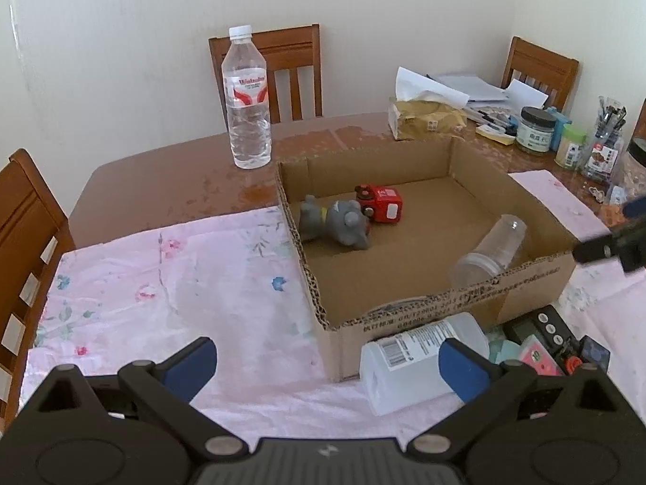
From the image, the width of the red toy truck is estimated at 4.9 cm.
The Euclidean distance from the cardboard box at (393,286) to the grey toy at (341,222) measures 8.1 cm.
